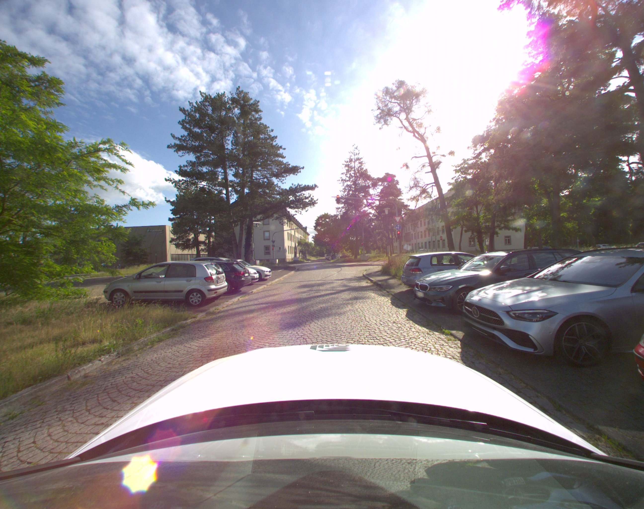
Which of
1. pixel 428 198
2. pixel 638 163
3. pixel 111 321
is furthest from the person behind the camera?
pixel 428 198

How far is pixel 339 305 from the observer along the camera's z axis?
23.9ft

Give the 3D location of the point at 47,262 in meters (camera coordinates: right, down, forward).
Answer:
(-9.44, 0.33, 8.14)

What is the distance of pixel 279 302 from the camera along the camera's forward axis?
317 inches

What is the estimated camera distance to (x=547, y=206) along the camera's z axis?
20.6 metres

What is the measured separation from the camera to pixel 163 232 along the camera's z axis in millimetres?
57677

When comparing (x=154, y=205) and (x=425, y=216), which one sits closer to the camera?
(x=154, y=205)

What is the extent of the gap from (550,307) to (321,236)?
2497 inches

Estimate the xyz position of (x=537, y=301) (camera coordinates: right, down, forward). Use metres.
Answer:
(2.94, 0.67, 3.37)

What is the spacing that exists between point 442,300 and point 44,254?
41.6ft

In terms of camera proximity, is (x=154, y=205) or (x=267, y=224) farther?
(x=267, y=224)

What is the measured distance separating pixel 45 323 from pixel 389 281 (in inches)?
467

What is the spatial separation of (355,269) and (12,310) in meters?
21.4

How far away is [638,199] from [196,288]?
1486 centimetres

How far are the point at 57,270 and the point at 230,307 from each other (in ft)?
20.1

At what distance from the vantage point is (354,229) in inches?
2004

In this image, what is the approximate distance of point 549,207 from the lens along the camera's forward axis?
21.3m

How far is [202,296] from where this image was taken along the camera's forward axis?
795 cm

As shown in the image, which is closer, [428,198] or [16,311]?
[16,311]

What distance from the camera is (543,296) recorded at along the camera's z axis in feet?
11.3

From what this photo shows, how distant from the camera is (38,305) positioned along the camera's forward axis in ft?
22.2

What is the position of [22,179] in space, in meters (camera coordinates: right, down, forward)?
(-8.07, -1.92, 6.40)

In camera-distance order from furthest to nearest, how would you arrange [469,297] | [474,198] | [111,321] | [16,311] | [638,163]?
1. [474,198]
2. [638,163]
3. [16,311]
4. [111,321]
5. [469,297]
